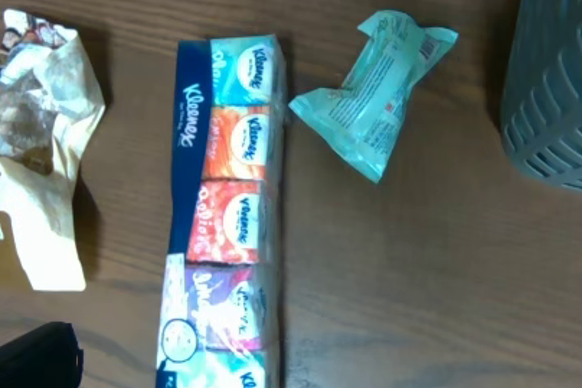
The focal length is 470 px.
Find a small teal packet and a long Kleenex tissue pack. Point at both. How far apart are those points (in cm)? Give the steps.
Small teal packet: at (353, 113), depth ≈ 33.6 cm
Long Kleenex tissue pack: at (216, 385), depth ≈ 29.1 cm
Offset in the image plane ≈ 19.8 cm
Depth offset = 33.6 - 29.1 = 4.5 cm
Straight-line distance = √(offset in the image plane² + depth offset²) = √(19.8² + 4.5²) = 20.3 cm
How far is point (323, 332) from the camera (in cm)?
34.6
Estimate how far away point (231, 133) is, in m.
0.32
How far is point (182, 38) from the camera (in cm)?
40.0
